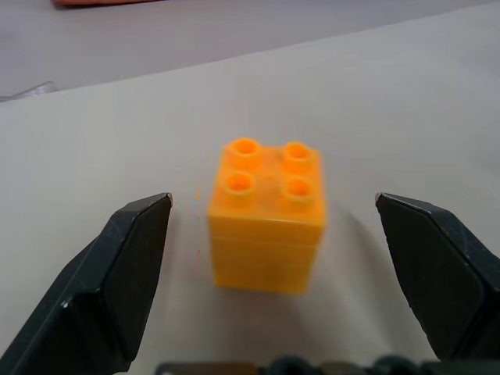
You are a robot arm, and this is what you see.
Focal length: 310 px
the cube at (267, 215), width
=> Something like 3.1 centimetres.
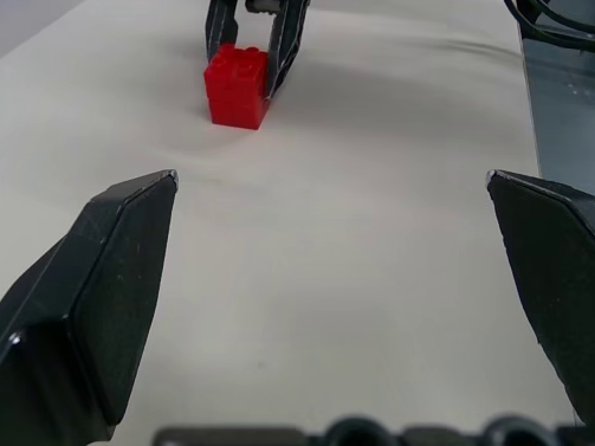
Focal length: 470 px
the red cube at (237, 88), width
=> Something like 3.5 centimetres.
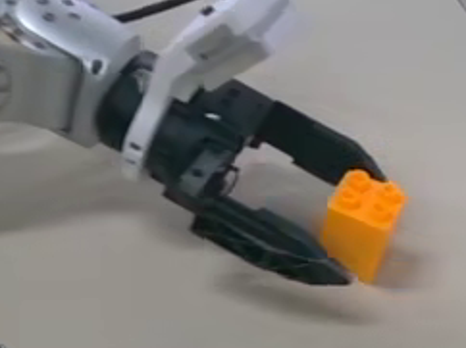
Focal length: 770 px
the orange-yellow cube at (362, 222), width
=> Something like 3.2 centimetres.
